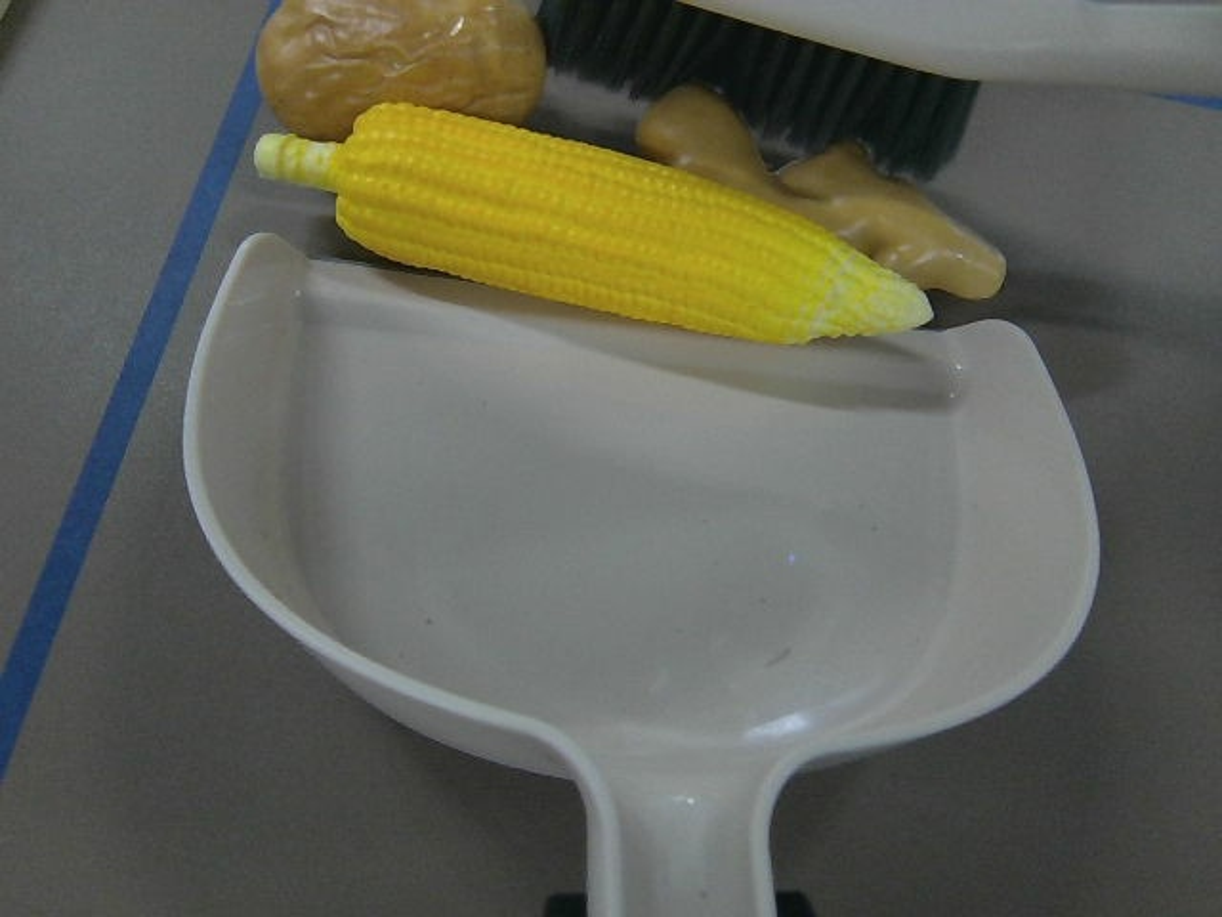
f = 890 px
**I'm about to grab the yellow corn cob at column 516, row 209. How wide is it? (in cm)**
For the yellow corn cob at column 516, row 209, the width is 4.4 cm.

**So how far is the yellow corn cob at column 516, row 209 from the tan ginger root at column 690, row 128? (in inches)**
In the real scene, the yellow corn cob at column 516, row 209 and the tan ginger root at column 690, row 128 are separated by 2.4 in, point to point.

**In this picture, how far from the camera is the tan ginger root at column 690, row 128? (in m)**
The tan ginger root at column 690, row 128 has a depth from the camera of 0.266 m.

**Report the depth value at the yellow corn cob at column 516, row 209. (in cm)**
From where the picture was taken, the yellow corn cob at column 516, row 209 is about 25.1 cm away.

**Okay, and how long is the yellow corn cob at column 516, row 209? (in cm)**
Tip to tip, the yellow corn cob at column 516, row 209 measures about 20.7 cm.

